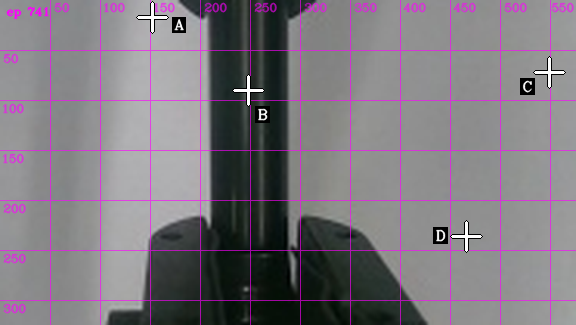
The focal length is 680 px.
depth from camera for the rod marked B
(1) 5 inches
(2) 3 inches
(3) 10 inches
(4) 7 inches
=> 2
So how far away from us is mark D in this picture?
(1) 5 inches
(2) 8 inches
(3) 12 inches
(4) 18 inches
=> 2
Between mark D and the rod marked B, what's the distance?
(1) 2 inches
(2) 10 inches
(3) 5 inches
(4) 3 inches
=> 3
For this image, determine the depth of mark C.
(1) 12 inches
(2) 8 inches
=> 2
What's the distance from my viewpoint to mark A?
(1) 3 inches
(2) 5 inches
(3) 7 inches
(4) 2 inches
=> 3
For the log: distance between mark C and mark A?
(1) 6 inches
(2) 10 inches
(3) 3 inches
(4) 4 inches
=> 4
